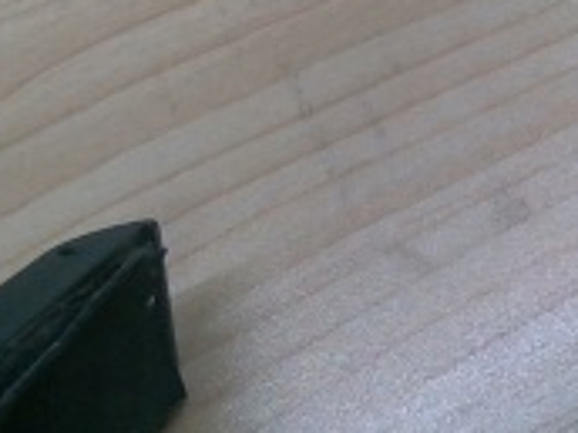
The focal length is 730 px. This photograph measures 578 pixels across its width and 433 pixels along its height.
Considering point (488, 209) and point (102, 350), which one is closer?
point (102, 350)

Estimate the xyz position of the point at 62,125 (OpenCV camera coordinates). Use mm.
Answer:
(-35, -15, 127)

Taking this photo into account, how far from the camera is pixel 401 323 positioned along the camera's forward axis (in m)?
0.101

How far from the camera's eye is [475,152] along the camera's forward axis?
0.360 ft

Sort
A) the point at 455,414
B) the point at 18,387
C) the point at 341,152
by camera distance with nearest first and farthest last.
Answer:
the point at 18,387, the point at 455,414, the point at 341,152

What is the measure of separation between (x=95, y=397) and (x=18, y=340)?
1.2cm

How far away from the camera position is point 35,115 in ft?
0.422

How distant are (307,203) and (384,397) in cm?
3.2

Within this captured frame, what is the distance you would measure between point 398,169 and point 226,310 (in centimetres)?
3.3

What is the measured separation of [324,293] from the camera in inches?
4.14

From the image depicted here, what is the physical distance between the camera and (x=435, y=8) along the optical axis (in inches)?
4.85

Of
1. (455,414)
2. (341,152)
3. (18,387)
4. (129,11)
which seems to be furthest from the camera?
(129,11)

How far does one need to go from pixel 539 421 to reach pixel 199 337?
0.048 metres

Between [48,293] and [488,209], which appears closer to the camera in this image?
[48,293]

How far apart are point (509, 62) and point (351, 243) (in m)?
0.041

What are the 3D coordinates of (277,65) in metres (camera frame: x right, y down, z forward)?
(-0.001, -0.025, 0.124)

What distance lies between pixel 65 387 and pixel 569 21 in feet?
0.307

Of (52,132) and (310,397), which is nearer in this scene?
(310,397)

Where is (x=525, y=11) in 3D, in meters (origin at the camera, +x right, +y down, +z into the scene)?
(0.040, -0.035, 0.119)

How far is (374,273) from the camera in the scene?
0.105 metres

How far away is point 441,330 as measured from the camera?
0.325 feet

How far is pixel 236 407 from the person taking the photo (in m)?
0.101

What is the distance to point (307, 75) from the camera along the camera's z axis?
122 mm
